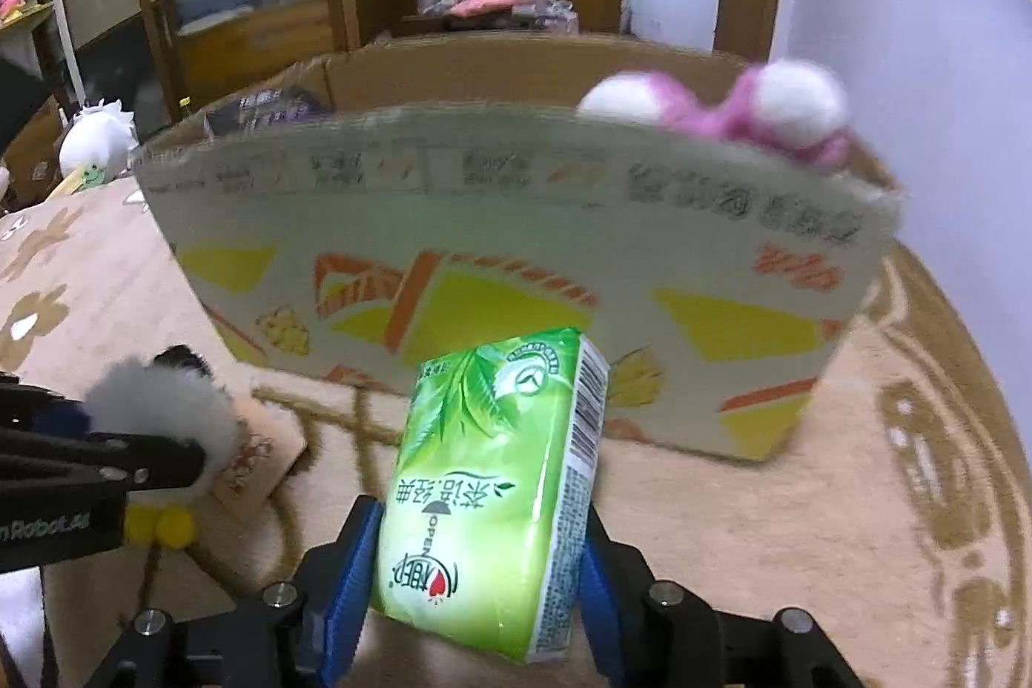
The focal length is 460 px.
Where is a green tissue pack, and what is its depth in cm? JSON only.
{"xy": [498, 492], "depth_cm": 9.4}
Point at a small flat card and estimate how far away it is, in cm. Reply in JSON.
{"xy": [258, 445], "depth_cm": 16.9}
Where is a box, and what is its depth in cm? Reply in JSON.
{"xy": [512, 253], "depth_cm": 11.1}
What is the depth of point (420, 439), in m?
0.110
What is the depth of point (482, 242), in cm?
11.1
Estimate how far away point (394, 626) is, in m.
0.127
